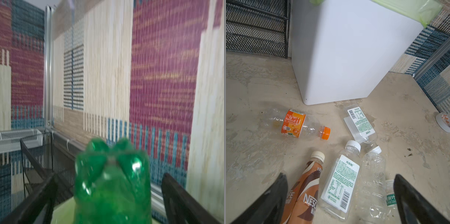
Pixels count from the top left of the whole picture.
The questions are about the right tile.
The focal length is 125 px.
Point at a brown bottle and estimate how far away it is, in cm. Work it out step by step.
Location: (306, 191)
Edges: (294, 185), (318, 192)
Span in pixels = √((318 - 294)² + (192 - 185)²) = 25 px
True span ≈ 4.6 cm
Depth = focal length · true span / span in pixels = 125 · 4.6 / 25 = 23.0 cm
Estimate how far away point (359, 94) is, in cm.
46.1
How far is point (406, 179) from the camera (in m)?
0.376
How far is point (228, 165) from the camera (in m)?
0.248
